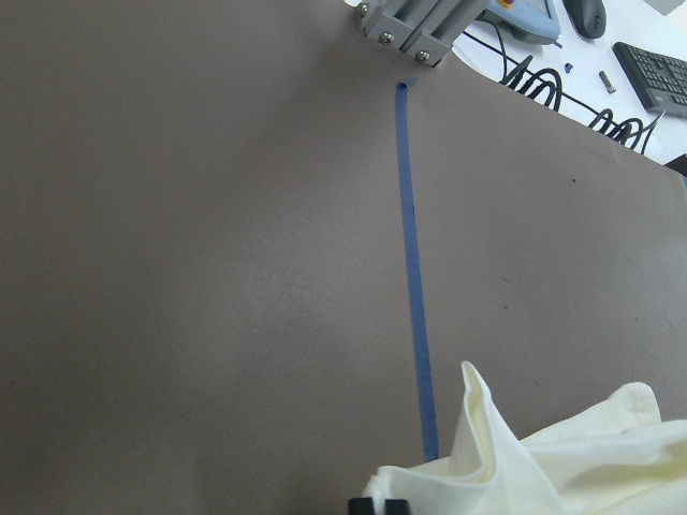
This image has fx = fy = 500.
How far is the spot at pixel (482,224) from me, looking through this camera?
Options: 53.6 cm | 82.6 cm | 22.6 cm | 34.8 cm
34.8 cm
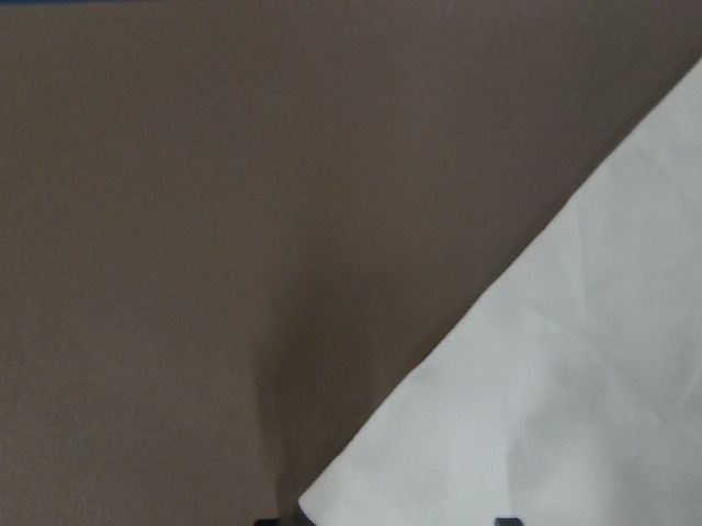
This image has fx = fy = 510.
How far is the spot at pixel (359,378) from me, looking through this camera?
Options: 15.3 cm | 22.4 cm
15.3 cm
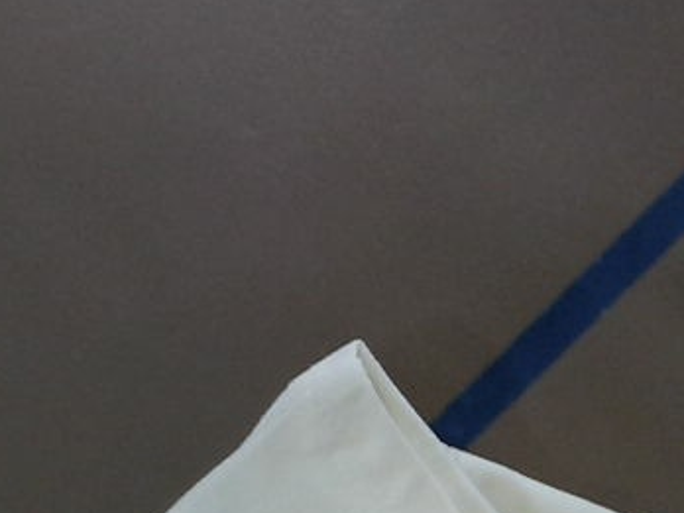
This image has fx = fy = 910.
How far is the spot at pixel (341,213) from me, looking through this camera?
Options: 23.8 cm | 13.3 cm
23.8 cm
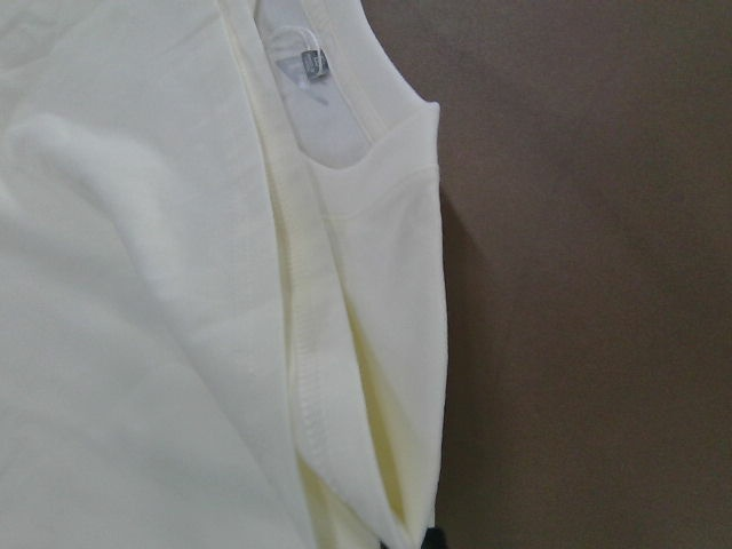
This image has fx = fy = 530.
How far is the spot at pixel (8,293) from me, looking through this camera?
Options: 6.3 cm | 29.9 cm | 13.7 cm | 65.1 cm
29.9 cm
